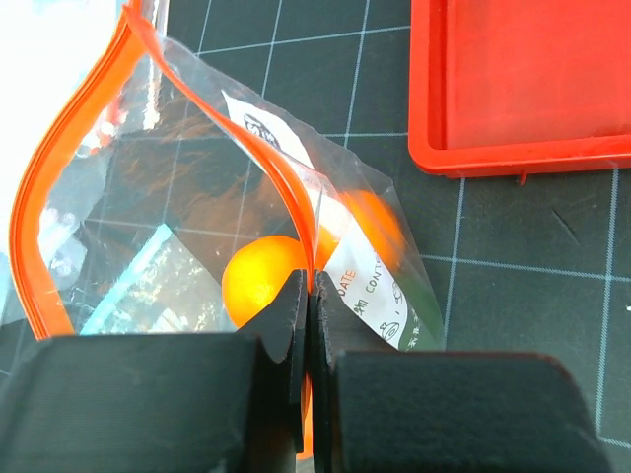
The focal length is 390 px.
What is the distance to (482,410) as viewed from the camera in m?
0.030

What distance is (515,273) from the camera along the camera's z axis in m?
0.291

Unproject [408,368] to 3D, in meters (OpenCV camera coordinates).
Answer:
(0.008, 0.011, 0.033)

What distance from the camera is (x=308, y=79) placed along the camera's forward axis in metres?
0.394

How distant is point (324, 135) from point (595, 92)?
220 mm

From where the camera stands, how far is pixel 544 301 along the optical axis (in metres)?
0.281

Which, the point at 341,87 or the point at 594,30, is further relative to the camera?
the point at 341,87

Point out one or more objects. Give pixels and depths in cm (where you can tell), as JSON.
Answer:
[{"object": "zipper", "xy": [29, 232]}, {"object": "red tray", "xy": [523, 80], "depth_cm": 30.8}]

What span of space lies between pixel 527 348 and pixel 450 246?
93 millimetres

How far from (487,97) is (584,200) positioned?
11.0cm

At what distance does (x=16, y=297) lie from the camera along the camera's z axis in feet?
1.691

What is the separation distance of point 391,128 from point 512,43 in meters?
0.117

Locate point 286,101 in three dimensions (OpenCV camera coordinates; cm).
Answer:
(-3.2, -13.9, 40.0)

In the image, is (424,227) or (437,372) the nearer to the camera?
(437,372)

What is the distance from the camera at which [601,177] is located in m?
0.279

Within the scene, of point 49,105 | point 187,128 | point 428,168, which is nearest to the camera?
point 428,168

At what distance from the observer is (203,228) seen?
41.4cm

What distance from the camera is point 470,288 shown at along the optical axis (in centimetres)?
30.2
